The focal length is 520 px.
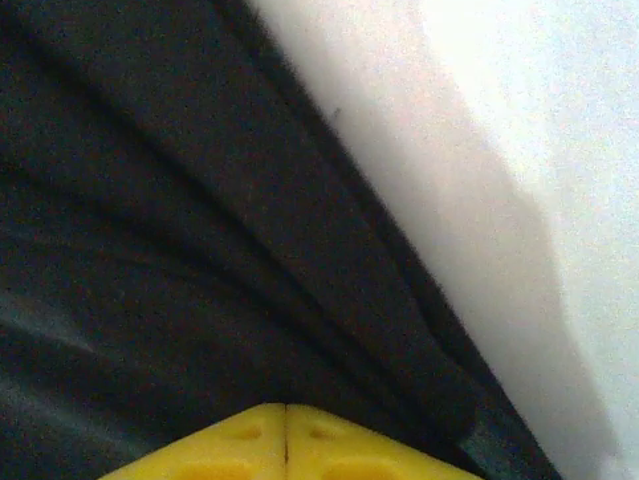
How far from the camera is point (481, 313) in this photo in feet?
0.26

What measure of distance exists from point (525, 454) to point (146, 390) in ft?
0.22

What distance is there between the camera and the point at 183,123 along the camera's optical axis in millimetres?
86

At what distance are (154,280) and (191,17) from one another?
4.5 centimetres

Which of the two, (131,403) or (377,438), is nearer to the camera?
(377,438)

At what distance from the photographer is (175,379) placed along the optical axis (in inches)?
3.75

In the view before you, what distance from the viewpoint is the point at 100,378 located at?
0.10 metres

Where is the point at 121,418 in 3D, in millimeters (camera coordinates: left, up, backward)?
(40, -36, -101)

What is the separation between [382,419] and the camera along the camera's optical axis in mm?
89

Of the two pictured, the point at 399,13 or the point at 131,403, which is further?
the point at 131,403

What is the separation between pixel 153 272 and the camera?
9.2cm

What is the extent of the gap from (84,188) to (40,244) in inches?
0.56

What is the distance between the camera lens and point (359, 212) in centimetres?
8.3

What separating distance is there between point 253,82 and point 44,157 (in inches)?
1.68

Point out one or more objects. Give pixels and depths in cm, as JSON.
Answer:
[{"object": "black cloth", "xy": [58, 208], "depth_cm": 9.4}]

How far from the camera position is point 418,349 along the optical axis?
84 millimetres

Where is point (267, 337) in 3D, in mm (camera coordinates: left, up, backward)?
(9, -17, -90)
